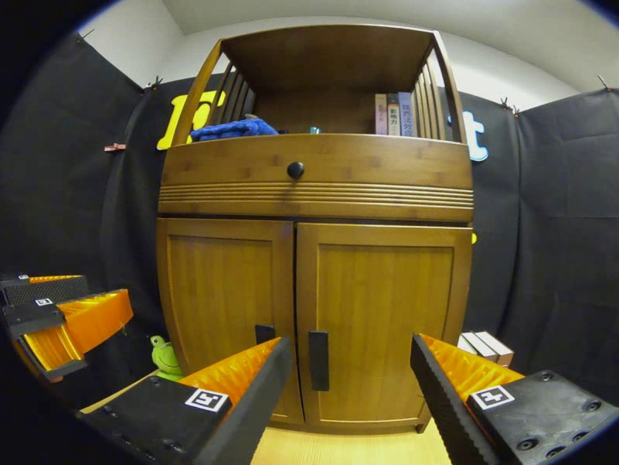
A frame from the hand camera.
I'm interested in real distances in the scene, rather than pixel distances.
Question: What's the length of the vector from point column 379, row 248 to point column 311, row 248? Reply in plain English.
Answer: Looks like 10.0 centimetres.

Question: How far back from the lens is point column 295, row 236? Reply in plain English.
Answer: Around 37.5 centimetres.

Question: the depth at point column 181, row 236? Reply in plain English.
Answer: 40.0 centimetres.

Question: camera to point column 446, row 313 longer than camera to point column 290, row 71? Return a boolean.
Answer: false

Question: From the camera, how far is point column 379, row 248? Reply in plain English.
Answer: I'd estimate 34.8 centimetres.

